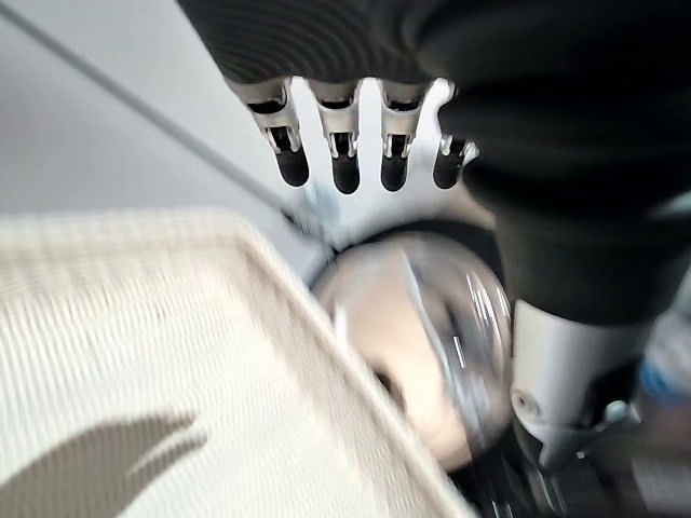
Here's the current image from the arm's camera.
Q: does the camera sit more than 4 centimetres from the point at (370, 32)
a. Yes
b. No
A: a
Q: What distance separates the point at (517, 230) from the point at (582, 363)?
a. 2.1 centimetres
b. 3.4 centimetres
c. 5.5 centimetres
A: b
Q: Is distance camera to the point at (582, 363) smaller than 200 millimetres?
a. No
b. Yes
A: b
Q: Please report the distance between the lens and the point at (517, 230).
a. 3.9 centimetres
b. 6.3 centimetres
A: b
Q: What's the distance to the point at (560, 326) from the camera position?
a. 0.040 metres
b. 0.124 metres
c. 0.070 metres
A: c
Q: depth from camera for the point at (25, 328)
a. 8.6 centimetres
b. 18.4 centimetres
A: b
